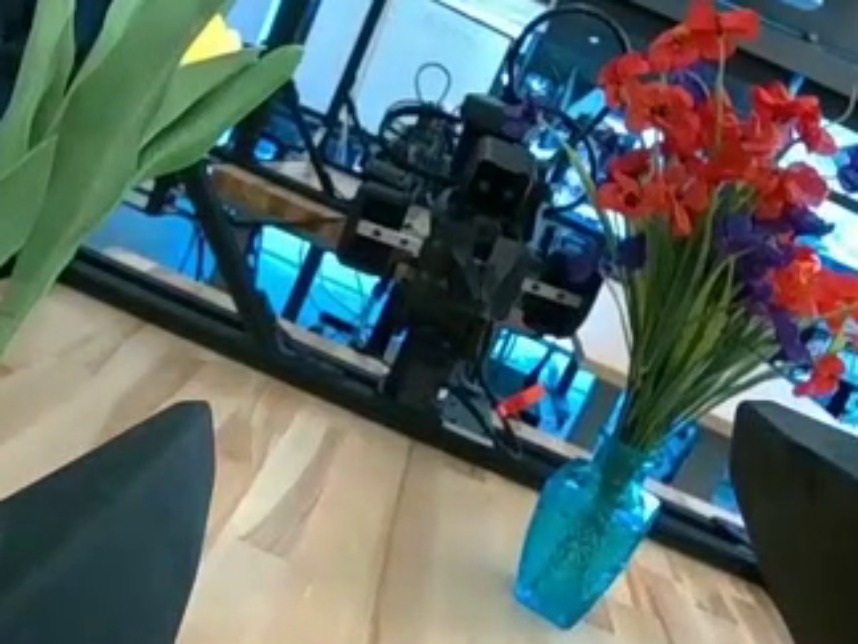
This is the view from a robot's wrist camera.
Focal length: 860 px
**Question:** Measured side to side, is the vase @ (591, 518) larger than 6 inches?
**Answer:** No.

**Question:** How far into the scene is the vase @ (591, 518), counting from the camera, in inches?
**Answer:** 21.7 inches.

